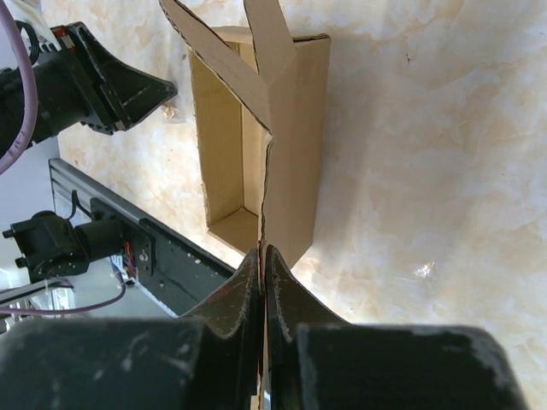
Q1. Need depth of the point at (491, 309) from the camera.
A1. about 230 millimeters

Q2. Which is nearer in depth, the point at (61, 89) or the point at (277, 263)?
A2. the point at (277, 263)

Q3. Which of the two, the point at (276, 293) or the point at (415, 267), is further from the camera?
A3. the point at (415, 267)

